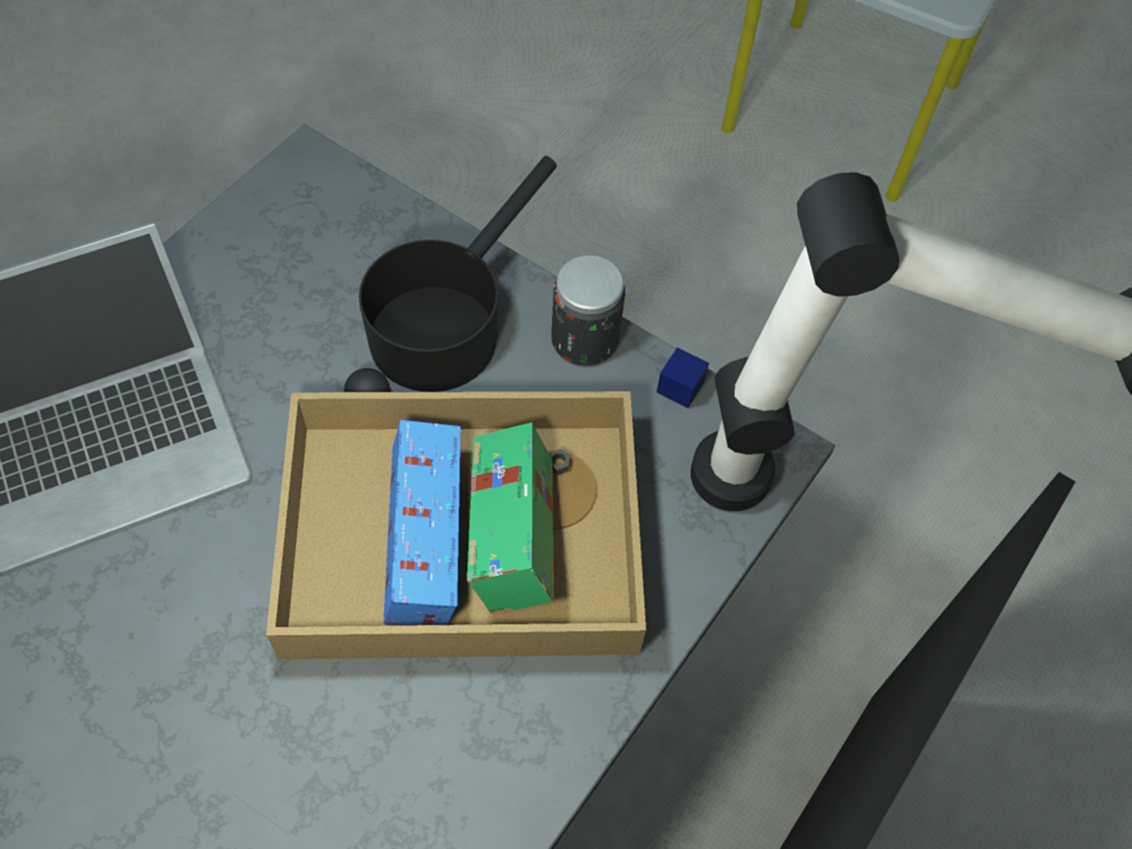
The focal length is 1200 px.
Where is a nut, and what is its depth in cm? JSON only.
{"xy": [562, 457], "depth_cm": 144.7}
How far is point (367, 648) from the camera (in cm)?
129.8
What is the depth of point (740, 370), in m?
1.299
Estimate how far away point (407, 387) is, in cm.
150.1
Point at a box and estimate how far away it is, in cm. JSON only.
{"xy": [511, 520], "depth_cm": 129.4}
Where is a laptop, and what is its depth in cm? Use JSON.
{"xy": [103, 399], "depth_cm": 146.5}
